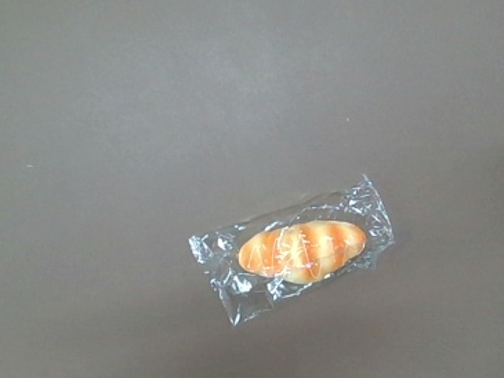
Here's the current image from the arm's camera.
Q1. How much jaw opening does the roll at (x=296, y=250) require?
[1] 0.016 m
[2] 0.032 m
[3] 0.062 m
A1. [3] 0.062 m

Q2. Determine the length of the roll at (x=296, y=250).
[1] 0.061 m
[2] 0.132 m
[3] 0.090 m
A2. [2] 0.132 m

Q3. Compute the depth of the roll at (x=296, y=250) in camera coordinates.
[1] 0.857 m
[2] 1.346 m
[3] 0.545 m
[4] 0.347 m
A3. [3] 0.545 m

